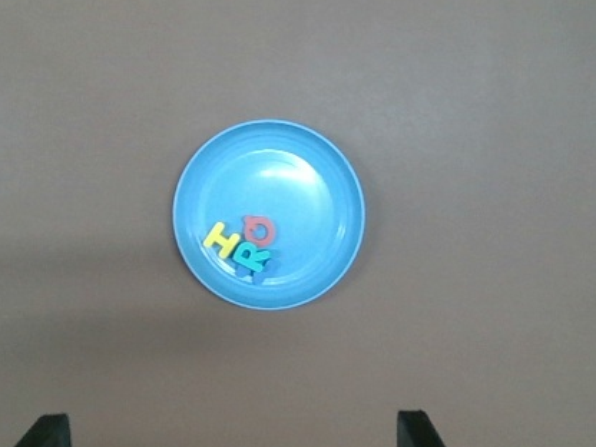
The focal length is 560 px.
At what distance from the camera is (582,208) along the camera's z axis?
0.609 metres

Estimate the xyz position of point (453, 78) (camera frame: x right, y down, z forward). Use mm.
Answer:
(163, -154, 591)

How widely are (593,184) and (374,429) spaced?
0.358 metres

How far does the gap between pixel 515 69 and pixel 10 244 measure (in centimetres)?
57.2

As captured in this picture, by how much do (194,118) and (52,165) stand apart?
16.1cm

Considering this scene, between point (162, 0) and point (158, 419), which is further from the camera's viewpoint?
point (158, 419)

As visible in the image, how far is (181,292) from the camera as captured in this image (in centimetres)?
60.0

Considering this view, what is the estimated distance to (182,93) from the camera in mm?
580

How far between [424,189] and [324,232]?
0.117 m

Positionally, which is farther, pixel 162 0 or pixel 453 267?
pixel 453 267

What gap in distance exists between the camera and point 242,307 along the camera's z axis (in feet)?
1.983

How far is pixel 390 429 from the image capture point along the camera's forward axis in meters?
0.623

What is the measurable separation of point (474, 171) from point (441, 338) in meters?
0.186

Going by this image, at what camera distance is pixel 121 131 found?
0.581 m

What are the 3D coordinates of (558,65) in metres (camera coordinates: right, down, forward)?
(0.274, -0.167, 0.594)

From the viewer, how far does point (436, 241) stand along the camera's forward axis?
60.6cm

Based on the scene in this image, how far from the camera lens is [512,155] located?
0.601 m

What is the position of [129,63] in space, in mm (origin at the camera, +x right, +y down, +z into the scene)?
(-178, -169, 575)

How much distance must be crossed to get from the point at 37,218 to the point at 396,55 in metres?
0.421

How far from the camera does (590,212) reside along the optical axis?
610mm
